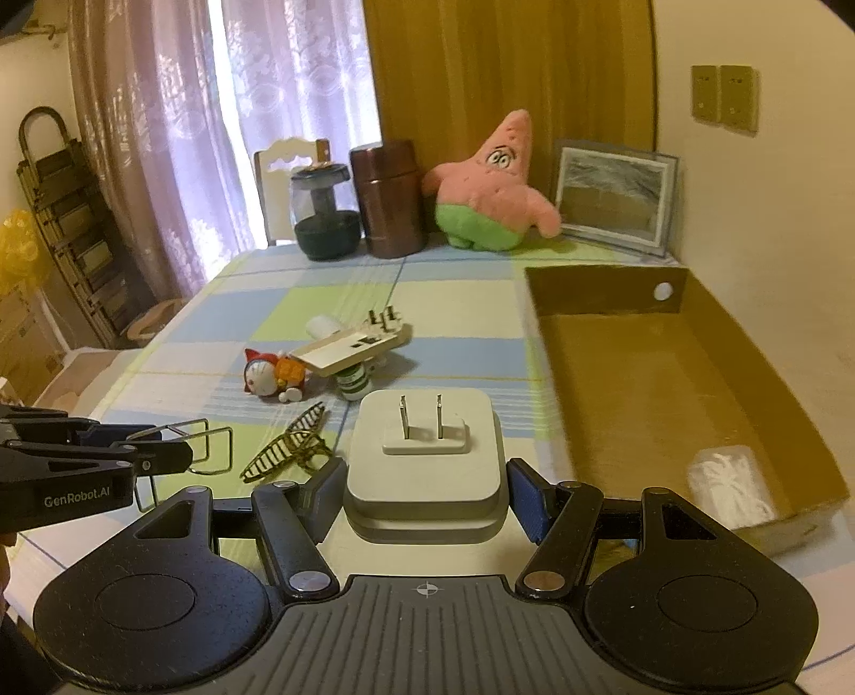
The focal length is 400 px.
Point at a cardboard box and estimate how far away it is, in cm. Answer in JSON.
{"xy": [654, 382], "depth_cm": 35.2}
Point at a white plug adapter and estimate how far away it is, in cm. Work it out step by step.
Location: (426, 479)
Edge pixels: (349, 467), (504, 465)
Size in pixels = sqrt((504 - 349)^2 + (467 - 465)^2) = 155 px
True size: about 5.1 cm
Distance from the camera = focal length * true size / size in pixels = 400 * 5.1 / 155 = 13.2 cm
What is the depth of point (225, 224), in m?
1.628
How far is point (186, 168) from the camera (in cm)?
144.5
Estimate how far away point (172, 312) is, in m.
1.859
